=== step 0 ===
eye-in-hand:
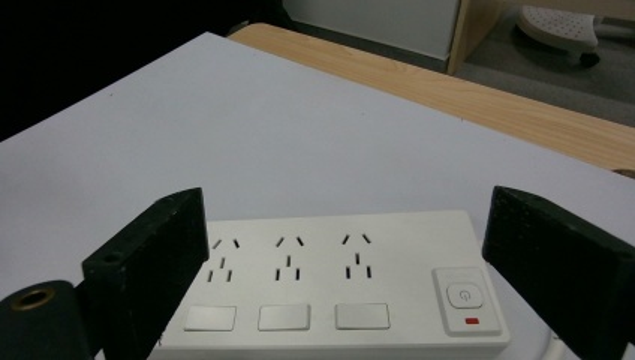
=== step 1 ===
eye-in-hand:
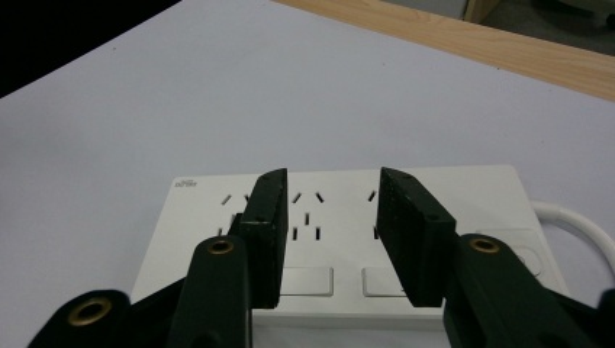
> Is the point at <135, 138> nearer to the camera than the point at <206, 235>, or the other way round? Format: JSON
{"result": "point at <206, 235>"}
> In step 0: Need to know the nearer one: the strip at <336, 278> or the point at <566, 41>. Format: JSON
{"result": "strip at <336, 278>"}
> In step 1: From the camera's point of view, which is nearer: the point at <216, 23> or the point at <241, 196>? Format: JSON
{"result": "point at <241, 196>"}
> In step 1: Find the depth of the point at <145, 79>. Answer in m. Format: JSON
{"result_m": 0.330}
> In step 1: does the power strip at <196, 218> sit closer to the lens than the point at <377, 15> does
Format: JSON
{"result": true}
